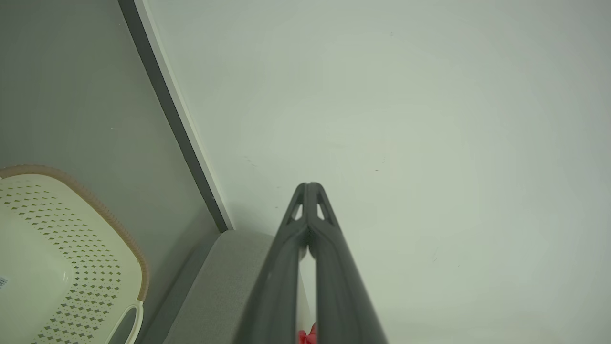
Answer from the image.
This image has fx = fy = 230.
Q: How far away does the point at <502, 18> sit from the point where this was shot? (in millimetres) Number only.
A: 442
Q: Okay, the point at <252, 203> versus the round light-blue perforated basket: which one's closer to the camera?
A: not visible
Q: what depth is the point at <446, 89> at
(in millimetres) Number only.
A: 535
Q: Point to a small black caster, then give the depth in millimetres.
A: small black caster not found
